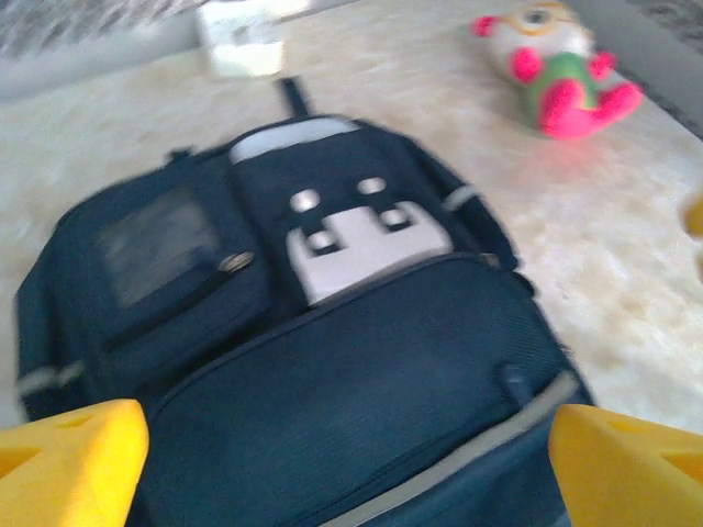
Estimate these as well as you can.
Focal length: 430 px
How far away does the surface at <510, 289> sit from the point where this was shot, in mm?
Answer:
~274 mm
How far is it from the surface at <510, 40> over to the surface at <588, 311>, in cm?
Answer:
~32.5 cm
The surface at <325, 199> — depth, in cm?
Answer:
~32.3 cm
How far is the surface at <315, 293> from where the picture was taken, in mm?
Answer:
~272 mm
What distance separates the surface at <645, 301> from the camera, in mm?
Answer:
~425 mm
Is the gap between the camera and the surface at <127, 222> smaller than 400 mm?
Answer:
yes
